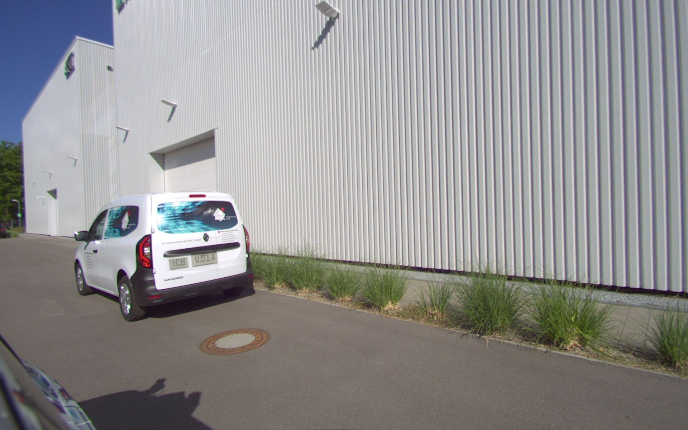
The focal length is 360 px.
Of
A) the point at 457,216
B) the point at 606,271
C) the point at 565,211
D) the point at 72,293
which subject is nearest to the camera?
the point at 606,271

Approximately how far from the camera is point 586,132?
209 inches

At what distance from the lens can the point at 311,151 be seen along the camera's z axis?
935 centimetres

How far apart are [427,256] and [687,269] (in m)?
3.70

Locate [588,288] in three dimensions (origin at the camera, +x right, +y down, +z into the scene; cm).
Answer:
(383, 111, 547)

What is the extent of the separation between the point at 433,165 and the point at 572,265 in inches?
113

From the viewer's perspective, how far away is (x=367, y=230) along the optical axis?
26.7 ft

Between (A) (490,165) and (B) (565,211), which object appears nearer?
(B) (565,211)

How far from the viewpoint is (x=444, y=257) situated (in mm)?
6900

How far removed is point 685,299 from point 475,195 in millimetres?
3053

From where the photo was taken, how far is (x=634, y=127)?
4.92m

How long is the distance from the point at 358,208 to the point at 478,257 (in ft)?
9.65

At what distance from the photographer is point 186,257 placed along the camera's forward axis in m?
4.90

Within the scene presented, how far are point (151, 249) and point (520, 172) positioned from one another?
5725 mm

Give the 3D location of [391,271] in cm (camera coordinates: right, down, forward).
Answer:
(113, 121, 772)

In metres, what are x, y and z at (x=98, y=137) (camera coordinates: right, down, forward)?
(-18.06, -5.58, 26.90)

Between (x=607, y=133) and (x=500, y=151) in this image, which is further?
(x=500, y=151)

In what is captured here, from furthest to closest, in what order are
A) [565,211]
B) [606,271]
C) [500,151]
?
[500,151], [565,211], [606,271]

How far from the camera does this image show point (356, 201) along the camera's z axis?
329 inches

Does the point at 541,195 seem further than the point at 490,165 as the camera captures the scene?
No

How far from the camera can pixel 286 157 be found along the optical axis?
396 inches

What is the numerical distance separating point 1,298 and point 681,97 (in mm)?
11792

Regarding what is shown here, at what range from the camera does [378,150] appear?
7.89 meters
